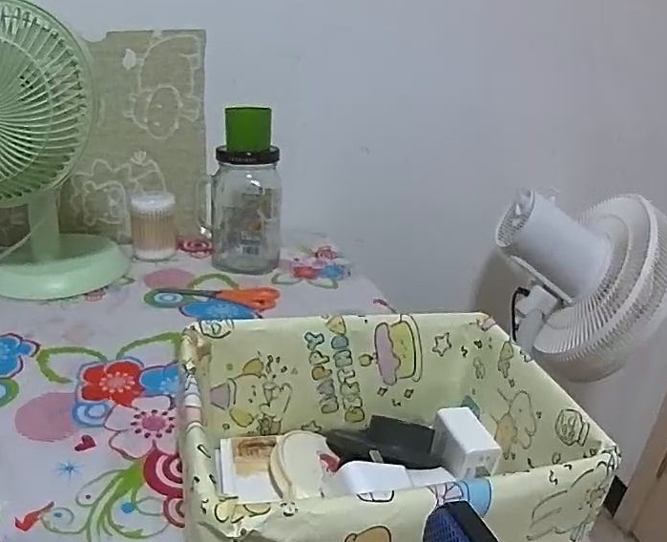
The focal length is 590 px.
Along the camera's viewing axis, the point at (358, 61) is 78cm out.
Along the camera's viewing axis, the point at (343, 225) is 85cm out.
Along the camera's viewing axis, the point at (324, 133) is 80cm out.
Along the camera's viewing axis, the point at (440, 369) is 38cm out.
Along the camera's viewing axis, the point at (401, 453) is 33cm out.
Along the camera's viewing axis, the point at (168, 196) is 69cm out.
